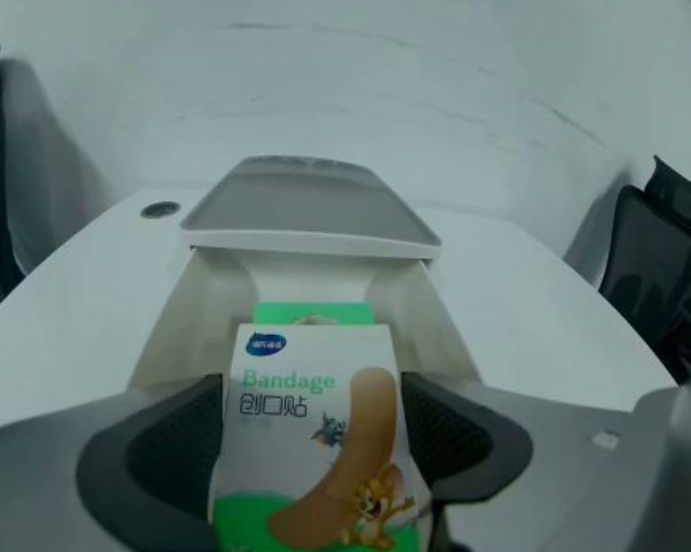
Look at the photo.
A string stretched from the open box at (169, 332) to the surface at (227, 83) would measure 0.444 m.
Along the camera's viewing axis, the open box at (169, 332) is 0.112 m out.
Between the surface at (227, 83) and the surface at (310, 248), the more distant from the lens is the surface at (227, 83).
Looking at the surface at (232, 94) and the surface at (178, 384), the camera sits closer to the surface at (178, 384).
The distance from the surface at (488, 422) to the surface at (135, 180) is 0.632 m.
